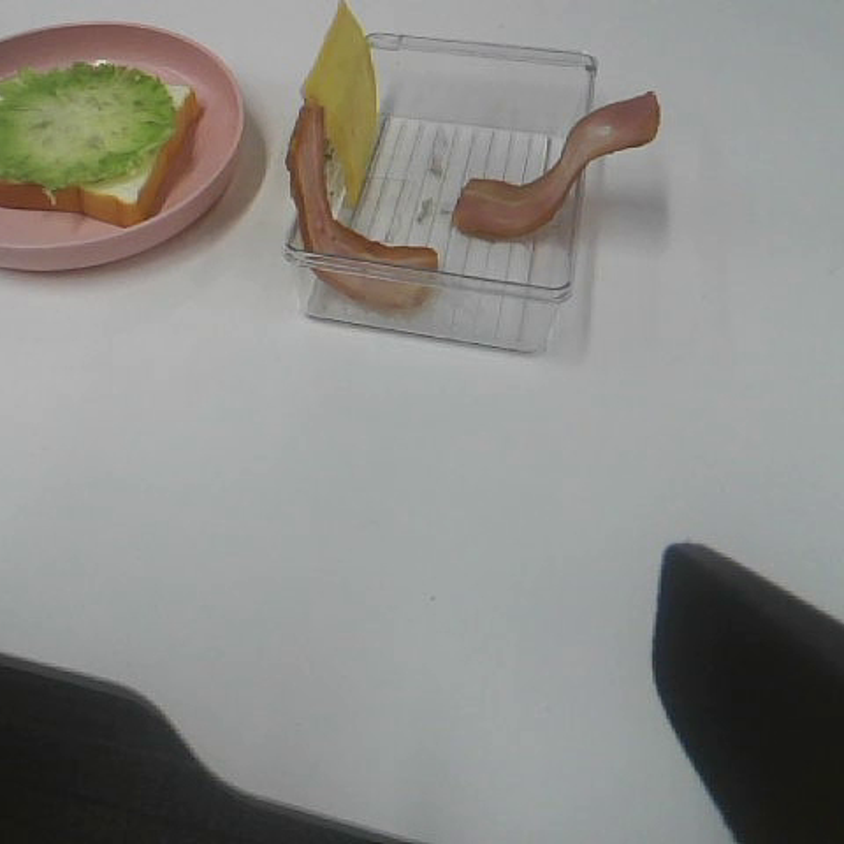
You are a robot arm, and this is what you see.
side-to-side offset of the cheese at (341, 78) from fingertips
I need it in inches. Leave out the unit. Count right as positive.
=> 1
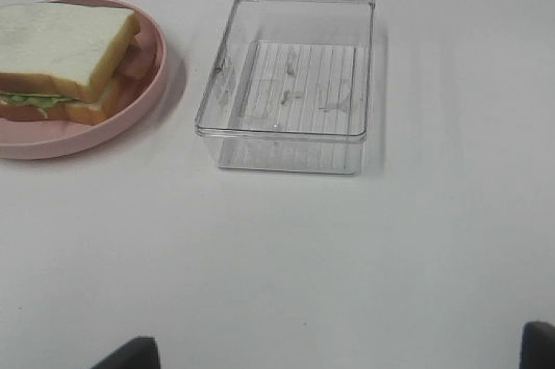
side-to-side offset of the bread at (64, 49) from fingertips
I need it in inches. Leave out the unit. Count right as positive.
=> -9
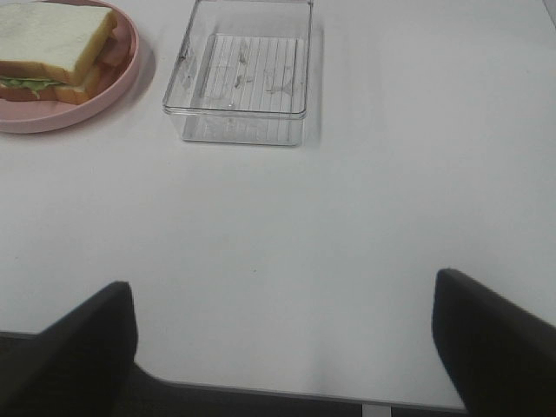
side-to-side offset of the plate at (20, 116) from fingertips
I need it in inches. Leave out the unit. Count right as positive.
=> -10
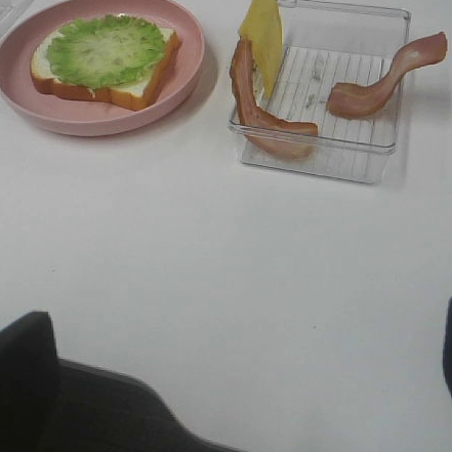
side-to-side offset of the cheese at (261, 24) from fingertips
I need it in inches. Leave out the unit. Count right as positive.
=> 1
